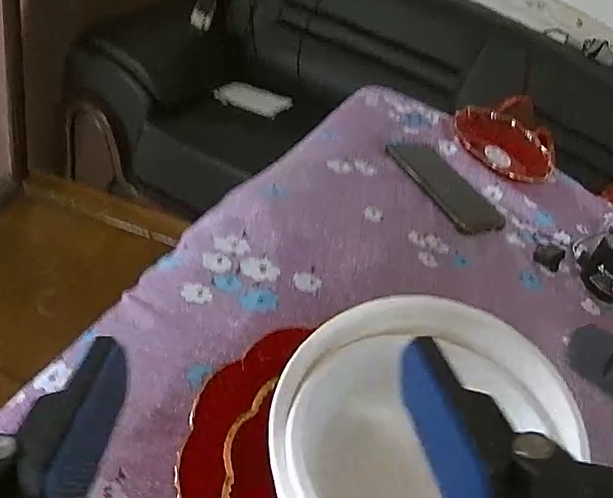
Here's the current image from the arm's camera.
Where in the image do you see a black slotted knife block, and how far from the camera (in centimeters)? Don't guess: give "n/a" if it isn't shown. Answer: n/a
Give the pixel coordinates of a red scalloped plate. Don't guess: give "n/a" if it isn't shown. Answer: (235, 497)
